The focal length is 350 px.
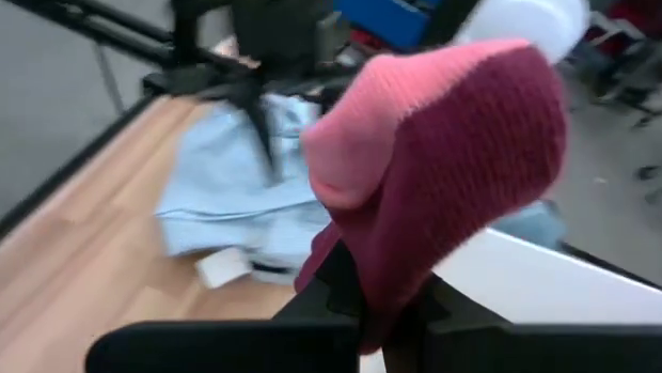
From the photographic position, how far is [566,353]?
3.5cm

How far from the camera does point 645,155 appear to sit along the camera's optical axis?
313.9 centimetres

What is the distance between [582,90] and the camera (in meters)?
3.641

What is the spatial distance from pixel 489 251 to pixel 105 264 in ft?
1.265

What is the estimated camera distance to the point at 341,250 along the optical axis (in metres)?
0.089

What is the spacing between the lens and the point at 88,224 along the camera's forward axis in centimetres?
38.5

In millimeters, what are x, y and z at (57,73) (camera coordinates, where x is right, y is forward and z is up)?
(-1116, 1412, 461)

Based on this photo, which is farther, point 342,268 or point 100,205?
point 100,205

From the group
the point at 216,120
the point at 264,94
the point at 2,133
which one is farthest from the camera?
the point at 2,133

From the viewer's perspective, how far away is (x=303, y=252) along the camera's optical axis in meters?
0.400

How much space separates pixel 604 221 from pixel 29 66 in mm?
3188

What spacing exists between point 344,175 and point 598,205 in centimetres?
289.1

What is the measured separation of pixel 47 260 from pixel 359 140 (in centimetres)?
41.5

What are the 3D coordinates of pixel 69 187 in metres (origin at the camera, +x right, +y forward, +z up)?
(-0.305, 0.403, -0.001)

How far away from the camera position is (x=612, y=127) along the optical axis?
10.774ft

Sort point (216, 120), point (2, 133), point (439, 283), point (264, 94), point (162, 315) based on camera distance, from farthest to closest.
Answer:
point (2, 133)
point (216, 120)
point (162, 315)
point (264, 94)
point (439, 283)

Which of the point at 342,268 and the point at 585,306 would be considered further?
the point at 585,306

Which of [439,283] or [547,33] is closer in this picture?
[439,283]

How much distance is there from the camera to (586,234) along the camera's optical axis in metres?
2.066

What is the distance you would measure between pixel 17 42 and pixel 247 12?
1.792 meters

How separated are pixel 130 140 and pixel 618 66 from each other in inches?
181.63

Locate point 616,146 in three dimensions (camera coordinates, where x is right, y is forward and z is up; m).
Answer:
(2.562, 3.045, 0.355)

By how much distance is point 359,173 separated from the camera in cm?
7.2
